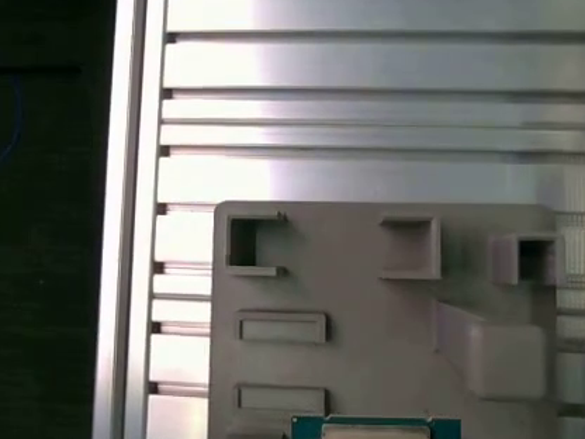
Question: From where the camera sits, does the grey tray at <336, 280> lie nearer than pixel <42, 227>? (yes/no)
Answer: Yes.

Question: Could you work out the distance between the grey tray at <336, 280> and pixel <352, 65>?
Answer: 14.3 cm.

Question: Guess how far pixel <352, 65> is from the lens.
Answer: 37.1 cm.

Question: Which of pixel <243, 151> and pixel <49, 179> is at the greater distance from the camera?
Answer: Pixel <49, 179>.

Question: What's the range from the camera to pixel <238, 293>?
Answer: 36.1 cm.

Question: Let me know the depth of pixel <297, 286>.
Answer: 35.8 cm.

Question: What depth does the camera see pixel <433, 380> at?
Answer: 34.6 cm.

